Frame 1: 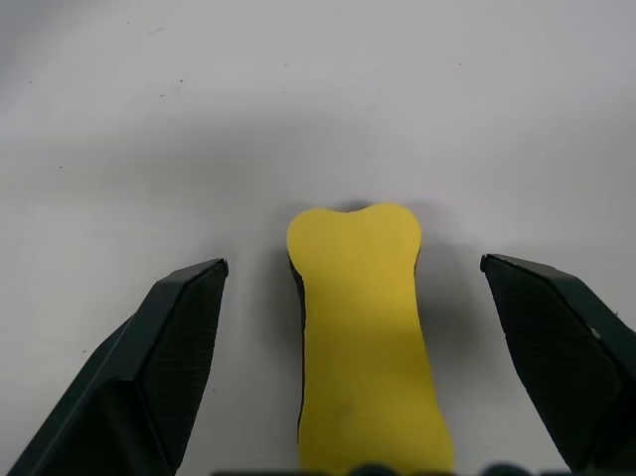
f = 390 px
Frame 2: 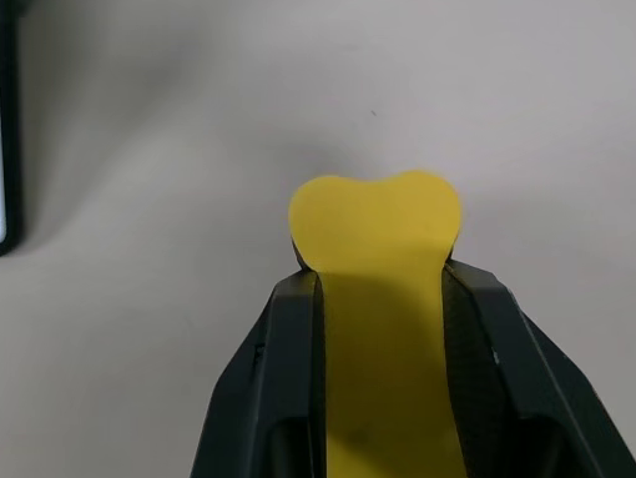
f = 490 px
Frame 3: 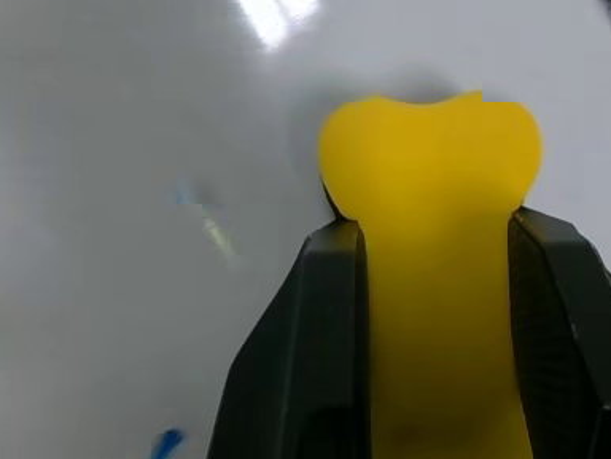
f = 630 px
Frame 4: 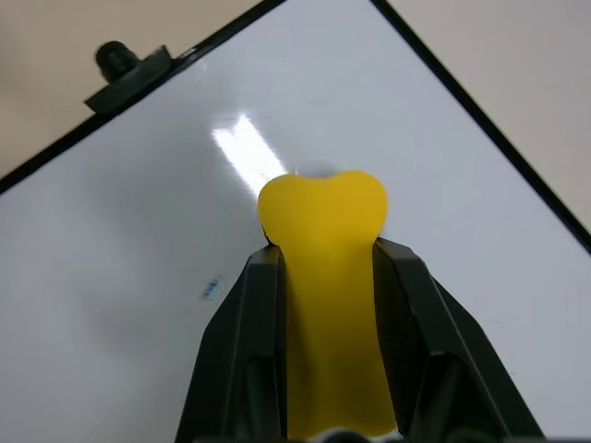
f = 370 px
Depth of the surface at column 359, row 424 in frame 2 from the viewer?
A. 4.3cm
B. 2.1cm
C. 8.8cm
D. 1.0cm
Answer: C
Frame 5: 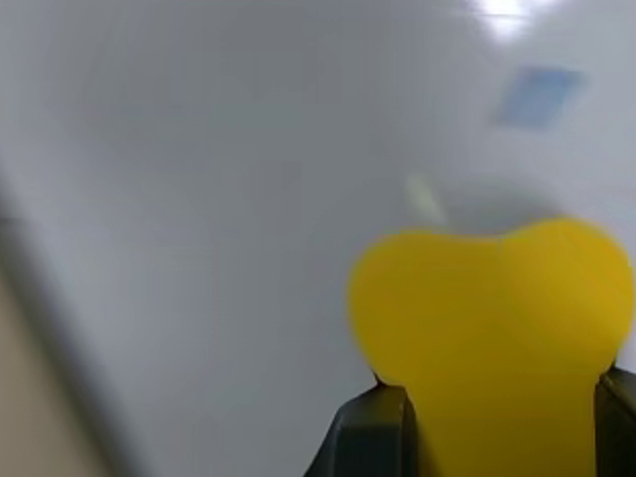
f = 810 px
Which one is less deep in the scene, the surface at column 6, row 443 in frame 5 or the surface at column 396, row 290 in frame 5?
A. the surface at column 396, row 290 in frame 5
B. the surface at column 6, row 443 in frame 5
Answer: A
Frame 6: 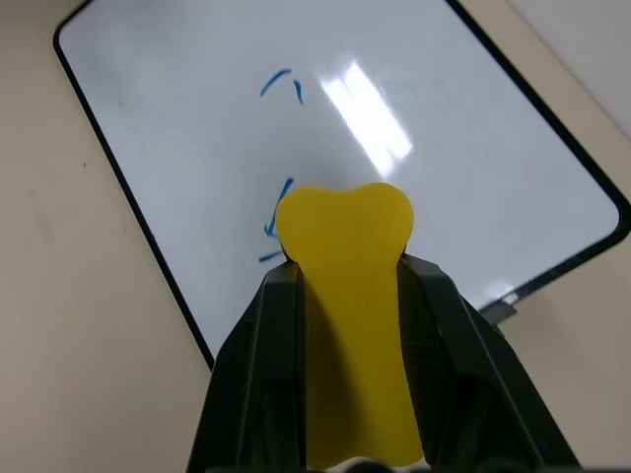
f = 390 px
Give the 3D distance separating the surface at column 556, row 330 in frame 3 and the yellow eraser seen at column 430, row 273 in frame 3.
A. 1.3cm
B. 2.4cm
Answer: B
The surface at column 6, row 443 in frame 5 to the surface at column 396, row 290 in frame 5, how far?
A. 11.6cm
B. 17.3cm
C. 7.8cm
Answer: C
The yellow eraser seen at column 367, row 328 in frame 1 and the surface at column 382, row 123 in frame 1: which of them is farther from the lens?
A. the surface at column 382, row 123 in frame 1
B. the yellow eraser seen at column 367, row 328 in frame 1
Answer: A
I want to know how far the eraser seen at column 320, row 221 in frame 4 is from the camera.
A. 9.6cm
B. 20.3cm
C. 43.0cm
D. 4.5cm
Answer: A
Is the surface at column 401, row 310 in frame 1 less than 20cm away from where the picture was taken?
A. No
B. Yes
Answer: B
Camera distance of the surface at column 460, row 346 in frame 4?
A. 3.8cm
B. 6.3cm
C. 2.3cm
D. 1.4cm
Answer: B
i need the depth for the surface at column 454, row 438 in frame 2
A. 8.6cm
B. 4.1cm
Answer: A
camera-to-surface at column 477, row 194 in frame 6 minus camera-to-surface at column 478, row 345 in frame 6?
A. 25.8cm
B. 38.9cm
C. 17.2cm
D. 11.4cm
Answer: D
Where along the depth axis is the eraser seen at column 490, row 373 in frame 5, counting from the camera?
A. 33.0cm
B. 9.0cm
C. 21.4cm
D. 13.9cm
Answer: B
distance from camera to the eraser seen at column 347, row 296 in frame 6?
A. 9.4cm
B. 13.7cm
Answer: A
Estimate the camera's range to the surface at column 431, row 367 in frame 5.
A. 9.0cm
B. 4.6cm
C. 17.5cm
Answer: A
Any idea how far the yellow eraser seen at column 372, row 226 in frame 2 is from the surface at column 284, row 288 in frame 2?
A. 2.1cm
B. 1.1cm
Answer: A
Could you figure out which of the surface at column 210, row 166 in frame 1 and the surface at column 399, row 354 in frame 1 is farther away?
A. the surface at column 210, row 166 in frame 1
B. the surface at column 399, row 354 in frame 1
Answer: A
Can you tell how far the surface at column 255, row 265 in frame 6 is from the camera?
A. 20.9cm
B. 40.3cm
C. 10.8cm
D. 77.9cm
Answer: A
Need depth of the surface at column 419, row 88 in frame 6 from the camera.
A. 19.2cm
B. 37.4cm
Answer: A
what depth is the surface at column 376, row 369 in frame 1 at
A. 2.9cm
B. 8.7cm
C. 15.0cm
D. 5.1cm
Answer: B
